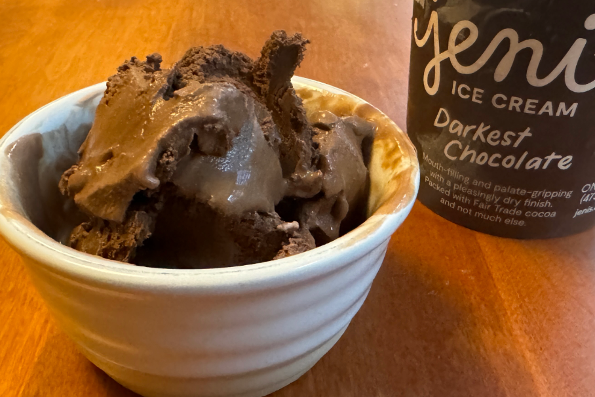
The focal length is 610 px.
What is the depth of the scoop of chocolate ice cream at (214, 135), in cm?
14.4
